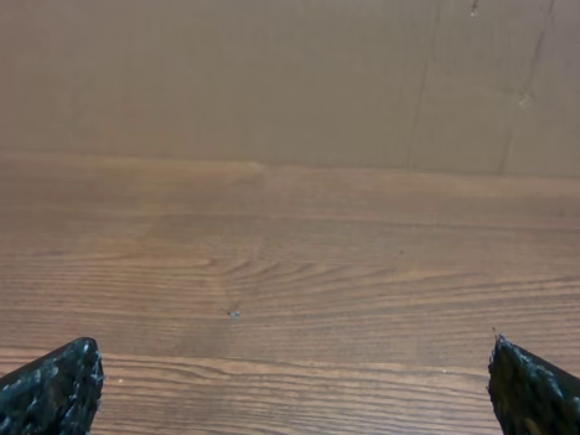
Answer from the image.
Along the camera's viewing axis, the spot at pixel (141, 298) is 35.3 cm out.
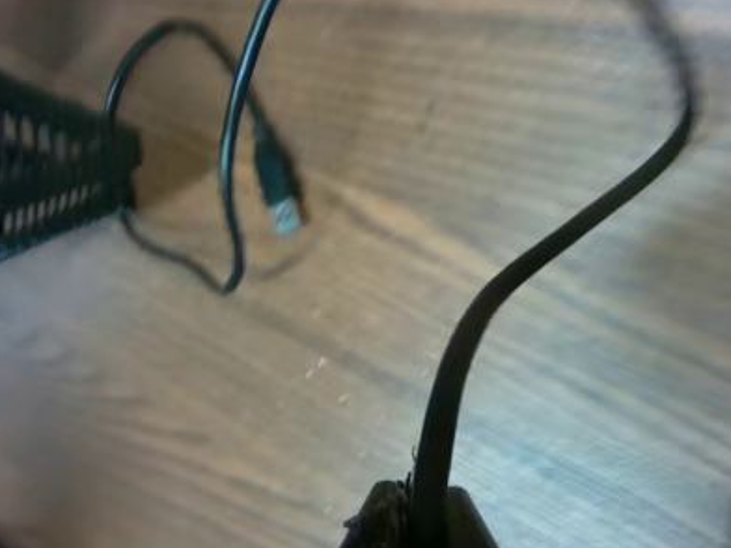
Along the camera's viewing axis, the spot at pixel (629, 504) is 22.4 cm out.
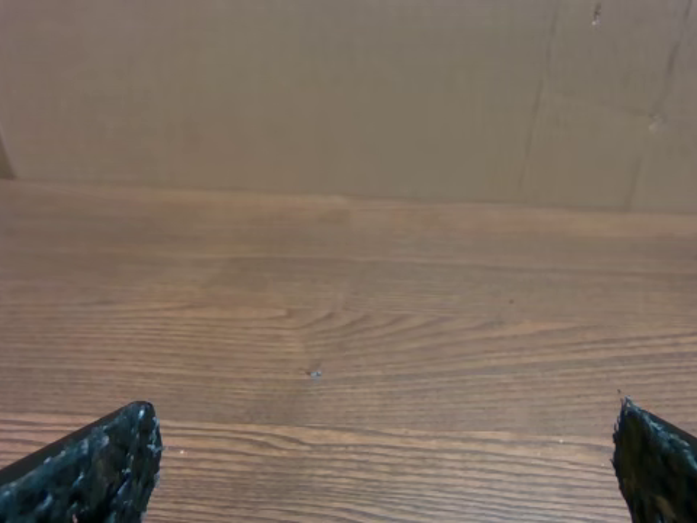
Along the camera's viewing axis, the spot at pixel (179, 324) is 39.5 cm out.
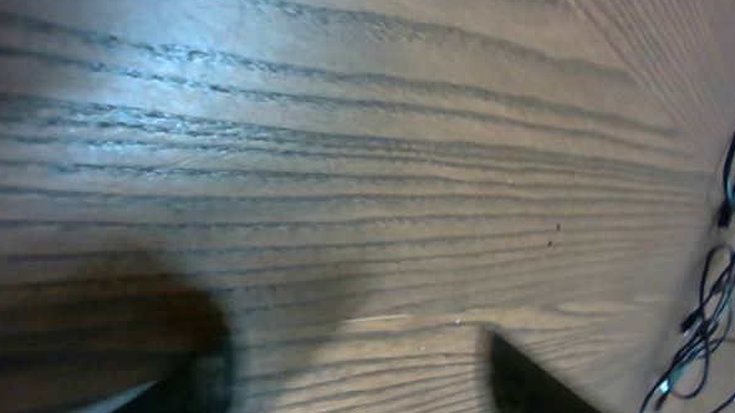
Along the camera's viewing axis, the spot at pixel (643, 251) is 29.6 cm out.
